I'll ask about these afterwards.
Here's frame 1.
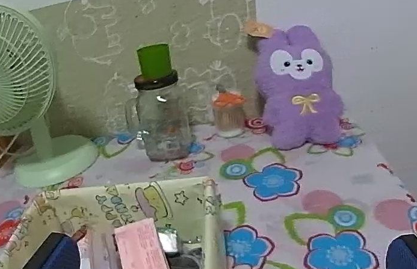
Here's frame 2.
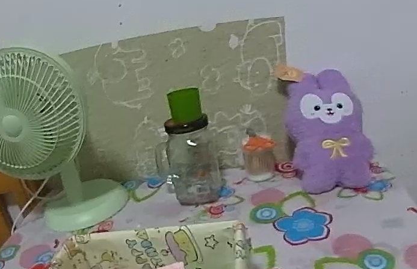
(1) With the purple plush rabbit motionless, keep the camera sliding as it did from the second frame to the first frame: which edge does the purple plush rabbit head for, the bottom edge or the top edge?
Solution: the top edge
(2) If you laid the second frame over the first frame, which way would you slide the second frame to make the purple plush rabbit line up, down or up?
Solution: up
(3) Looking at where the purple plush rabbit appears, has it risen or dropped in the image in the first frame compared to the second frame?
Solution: risen
